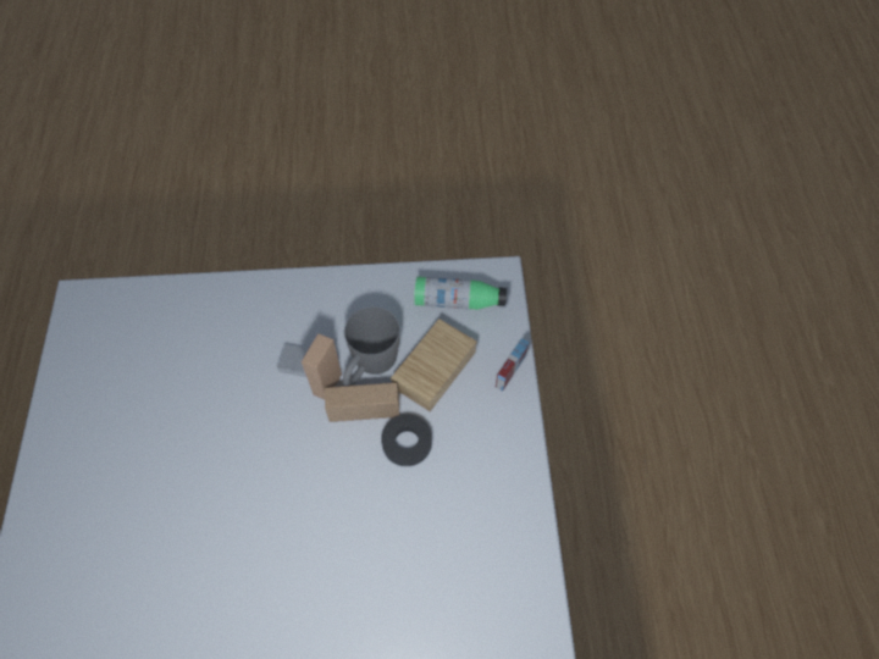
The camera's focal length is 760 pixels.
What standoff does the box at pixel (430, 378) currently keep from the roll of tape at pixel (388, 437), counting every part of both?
2 centimetres
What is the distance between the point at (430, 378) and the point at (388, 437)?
10 centimetres
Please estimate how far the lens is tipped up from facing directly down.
30 deg
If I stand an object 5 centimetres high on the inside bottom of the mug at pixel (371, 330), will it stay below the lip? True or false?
true
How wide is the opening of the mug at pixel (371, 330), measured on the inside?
8 centimetres
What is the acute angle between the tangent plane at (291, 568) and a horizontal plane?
0 deg
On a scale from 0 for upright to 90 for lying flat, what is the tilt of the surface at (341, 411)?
2 deg
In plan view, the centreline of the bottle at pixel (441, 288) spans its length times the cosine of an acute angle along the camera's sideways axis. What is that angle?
5 deg
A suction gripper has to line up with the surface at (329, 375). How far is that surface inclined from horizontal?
90 deg
